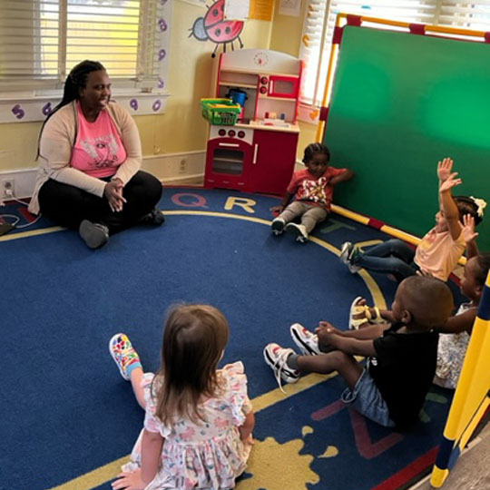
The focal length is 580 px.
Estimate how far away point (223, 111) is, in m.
3.699
